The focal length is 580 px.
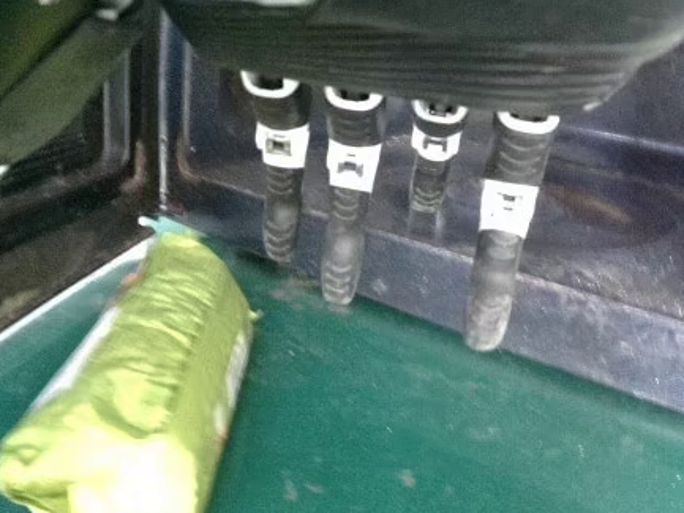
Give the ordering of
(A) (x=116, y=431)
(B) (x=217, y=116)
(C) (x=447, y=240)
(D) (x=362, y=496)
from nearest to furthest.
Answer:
(A) (x=116, y=431)
(D) (x=362, y=496)
(C) (x=447, y=240)
(B) (x=217, y=116)

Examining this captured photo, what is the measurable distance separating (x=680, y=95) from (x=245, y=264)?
1.275 ft

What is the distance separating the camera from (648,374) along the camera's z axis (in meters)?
0.206

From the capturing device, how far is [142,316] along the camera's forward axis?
0.176 m

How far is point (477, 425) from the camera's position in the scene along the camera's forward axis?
21.4 cm

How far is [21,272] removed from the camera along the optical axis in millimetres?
249

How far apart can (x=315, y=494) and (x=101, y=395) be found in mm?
76

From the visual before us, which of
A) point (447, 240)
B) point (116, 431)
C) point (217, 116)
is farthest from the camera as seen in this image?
point (217, 116)

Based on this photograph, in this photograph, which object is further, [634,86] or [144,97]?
[634,86]

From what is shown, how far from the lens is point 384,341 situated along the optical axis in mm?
272

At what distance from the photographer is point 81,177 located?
29.0cm

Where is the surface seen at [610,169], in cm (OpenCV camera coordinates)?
(23.6, -7.5, 47.0)

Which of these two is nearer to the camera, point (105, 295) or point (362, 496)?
point (362, 496)

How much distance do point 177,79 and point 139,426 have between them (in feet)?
0.870

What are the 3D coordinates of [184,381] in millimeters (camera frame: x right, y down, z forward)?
(-44, 35, 157)

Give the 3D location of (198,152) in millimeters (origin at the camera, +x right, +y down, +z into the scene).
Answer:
(-91, -65, 356)

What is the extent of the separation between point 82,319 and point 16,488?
6.27 inches

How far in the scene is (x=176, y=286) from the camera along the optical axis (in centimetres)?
19.5

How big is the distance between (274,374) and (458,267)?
0.093m

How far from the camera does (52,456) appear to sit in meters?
0.123

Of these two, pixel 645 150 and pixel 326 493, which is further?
pixel 645 150

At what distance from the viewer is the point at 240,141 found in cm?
35.5

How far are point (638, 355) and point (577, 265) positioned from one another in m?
0.056
